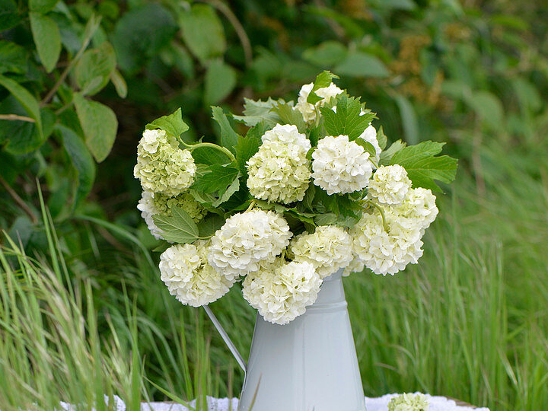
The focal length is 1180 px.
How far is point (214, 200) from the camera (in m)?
1.200
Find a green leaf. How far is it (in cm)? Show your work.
Pixel: (78, 161)
Opposite edges: (68, 127), (87, 194)
Apparent size = √((87 − 68)² + (194 − 127)²) = 70 px
Physical size ≈ 9.1 cm
Depth = focal length × physical size / apparent size = 1180 × 9.1 / 70 = 153.4 cm
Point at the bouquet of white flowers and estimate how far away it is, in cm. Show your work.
Pixel: (285, 200)
Opposite edges: (142, 215), (454, 177)
Apparent size = √((454 − 142)² + (215 − 177)²) = 314 px
Physical size ≈ 31.8 cm
Depth = focal length × physical size / apparent size = 1180 × 31.8 / 314 = 119.5 cm
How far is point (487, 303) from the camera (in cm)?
164.1
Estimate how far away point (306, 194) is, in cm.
120.3
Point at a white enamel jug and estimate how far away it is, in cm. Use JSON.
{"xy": [304, 377], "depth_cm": 122.7}
